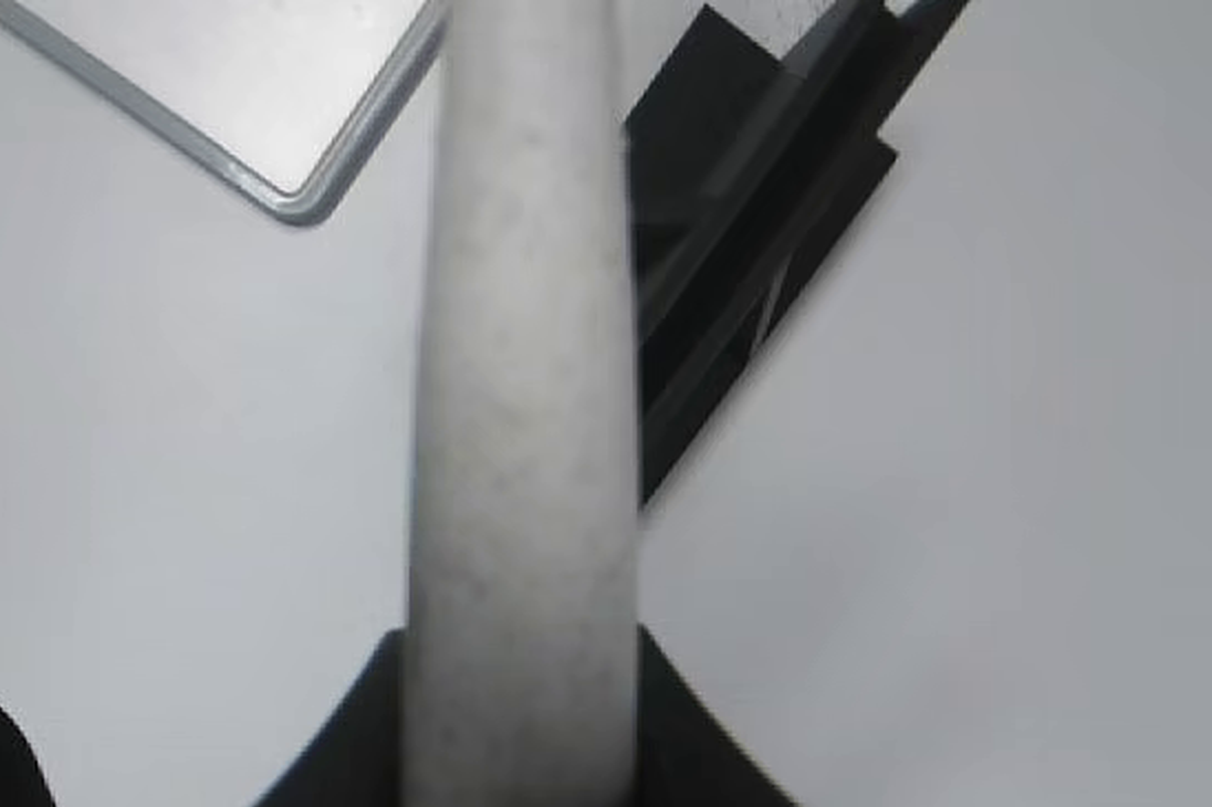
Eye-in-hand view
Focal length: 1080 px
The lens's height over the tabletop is 36.1 centimeters.
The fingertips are 24.4 centimeters off the tabletop.
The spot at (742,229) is 12.3 centimeters above the tabletop.
